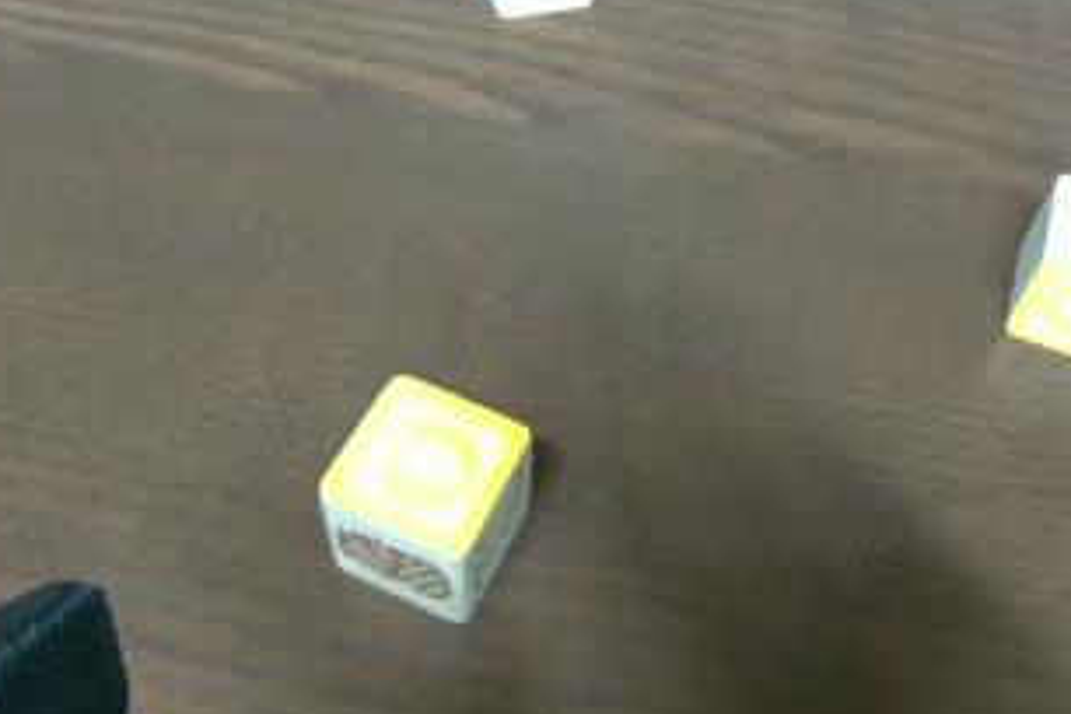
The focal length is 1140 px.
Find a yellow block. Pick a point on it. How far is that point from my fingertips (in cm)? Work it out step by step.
Where the fingertips would meet: at (619, 649), depth ≈ 9.5 cm
Yellow block: at (425, 467), depth ≈ 20.7 cm
Forward = object depth - fingertip depth = 20.7 - 9.5 = 11.2 cm
Right of the fingertips ≈ -3.6 cm
Down from the fingertips ≈ 0.6 cm
Distance = sqrt(forward^2 + right^2 + down^2) = sqrt(11.2^2 + (-3.6)^2 + 0.6^2) = 11.8 cm
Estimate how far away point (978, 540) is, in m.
0.24
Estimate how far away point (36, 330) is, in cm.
25.6
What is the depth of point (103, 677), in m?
0.09
